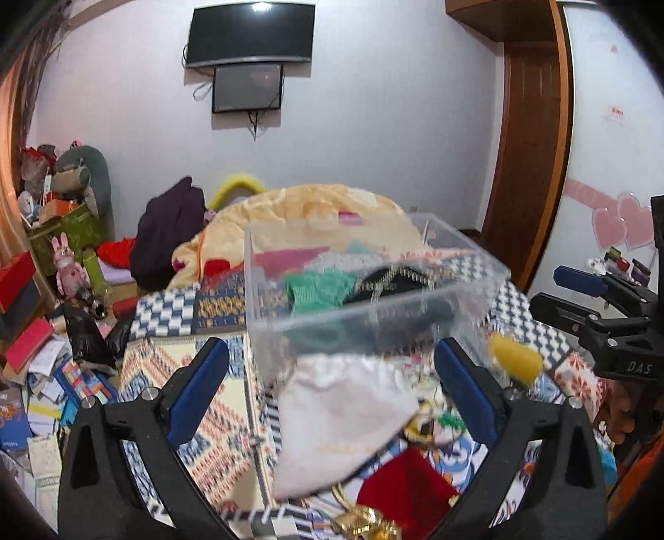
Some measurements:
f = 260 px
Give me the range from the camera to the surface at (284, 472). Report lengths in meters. 0.116 m
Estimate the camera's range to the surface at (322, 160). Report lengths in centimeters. 152.7 cm
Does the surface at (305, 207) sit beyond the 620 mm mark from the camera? yes
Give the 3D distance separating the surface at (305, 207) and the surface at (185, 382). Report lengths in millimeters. 777 mm
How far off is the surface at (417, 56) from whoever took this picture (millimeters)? 1281 mm
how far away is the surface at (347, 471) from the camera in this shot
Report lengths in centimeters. 12.1 cm
